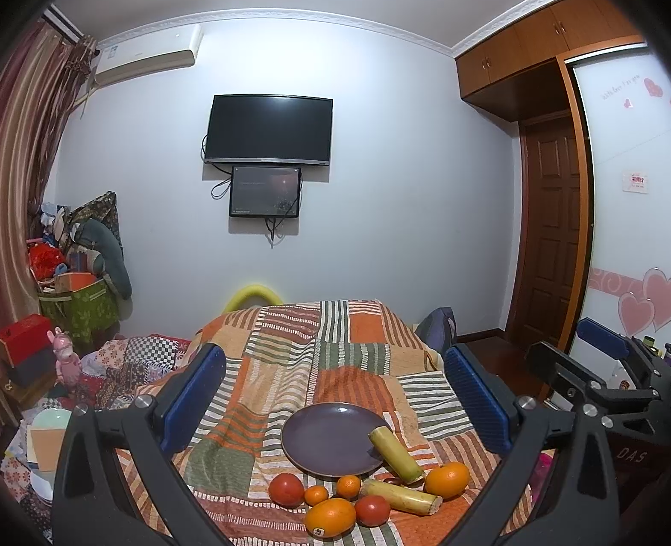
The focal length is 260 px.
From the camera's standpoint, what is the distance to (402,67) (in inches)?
55.69

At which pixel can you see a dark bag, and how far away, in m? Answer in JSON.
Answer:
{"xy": [437, 330], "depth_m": 1.588}

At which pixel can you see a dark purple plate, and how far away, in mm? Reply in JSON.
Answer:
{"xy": [330, 438], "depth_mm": 394}

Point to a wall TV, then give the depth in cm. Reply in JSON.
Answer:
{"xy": [268, 129], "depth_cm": 127.3}

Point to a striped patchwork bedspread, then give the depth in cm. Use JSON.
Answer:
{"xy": [335, 366], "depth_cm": 63.6}

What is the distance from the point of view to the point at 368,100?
142.8 centimetres

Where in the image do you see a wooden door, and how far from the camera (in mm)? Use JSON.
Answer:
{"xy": [548, 234], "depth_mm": 1539}

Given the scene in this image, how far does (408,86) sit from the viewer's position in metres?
1.457

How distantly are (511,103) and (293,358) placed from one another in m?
2.218

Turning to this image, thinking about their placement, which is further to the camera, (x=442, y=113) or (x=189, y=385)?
(x=442, y=113)

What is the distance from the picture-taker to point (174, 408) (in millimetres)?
69

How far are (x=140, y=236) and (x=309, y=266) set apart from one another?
3.556ft

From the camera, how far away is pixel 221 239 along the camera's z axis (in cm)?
140.3

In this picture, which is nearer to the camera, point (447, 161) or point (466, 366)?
point (466, 366)

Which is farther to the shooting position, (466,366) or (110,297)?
(110,297)

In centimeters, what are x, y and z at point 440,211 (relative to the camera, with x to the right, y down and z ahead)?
(73.3, -42.5, 169.8)

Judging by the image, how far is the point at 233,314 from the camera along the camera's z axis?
772 mm

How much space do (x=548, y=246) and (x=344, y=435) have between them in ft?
6.760

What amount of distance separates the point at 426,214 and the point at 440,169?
35.0cm

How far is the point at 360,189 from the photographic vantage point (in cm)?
153.8

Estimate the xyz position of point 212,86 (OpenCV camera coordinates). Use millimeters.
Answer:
(-755, -1143, 1181)

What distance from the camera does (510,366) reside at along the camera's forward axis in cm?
160.4
